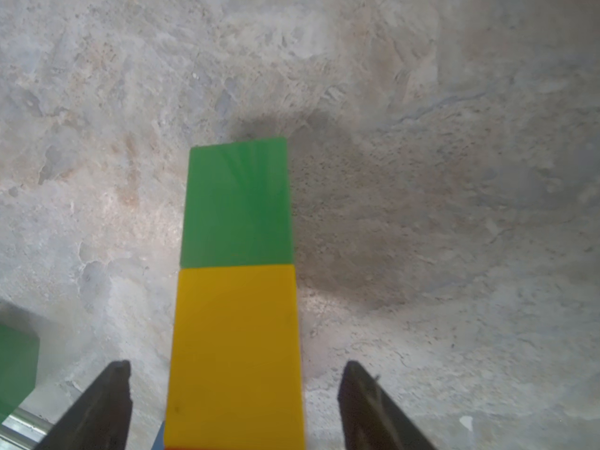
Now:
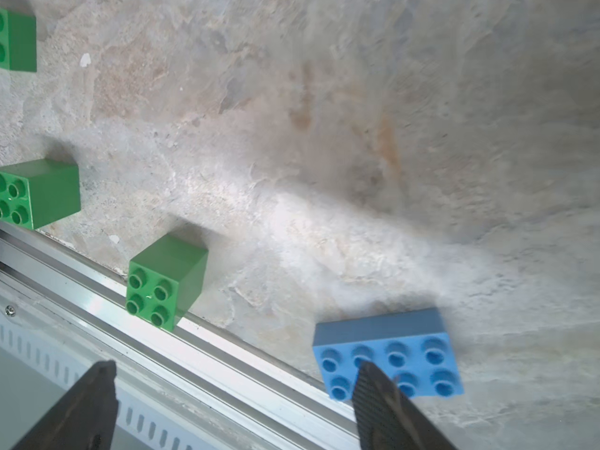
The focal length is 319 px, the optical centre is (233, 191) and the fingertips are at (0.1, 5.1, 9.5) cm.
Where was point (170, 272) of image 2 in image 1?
out of view
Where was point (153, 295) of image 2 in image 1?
out of view
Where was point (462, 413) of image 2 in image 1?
out of view
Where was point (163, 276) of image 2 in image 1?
out of view
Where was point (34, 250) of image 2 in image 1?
out of view
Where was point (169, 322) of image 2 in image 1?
out of view
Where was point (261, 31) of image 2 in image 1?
[77, 96]
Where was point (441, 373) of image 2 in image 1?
out of view
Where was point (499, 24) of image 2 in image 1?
[312, 117]
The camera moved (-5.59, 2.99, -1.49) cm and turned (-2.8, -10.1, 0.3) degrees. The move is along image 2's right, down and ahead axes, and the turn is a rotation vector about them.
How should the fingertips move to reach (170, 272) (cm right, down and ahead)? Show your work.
Match in image 1: out of view, so can't triangulate
Estimated depth ≈ 17.6 cm
Right of the camera ≈ -3.5 cm
Down from the camera ≈ 4.2 cm
From the fingertips = (right, down, depth) − fingertips = (-3.5, 4.2, 17.6) − (0.1, 5.1, 9.5) = (-3.6, -0.9, 8.1) cm
Between the fingers? no
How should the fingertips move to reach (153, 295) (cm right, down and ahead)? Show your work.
Match in image 1: out of view, so can't triangulate
Estimated depth ≈ 17.2 cm
Right of the camera ≈ -4.3 cm
Down from the camera ≈ 5.2 cm
From the fingertips = (right, down, depth) − fingertips = (-4.3, 5.2, 17.2) − (0.1, 5.1, 9.5) = (-4.4, 0.1, 7.7) cm
Between the fingers? no
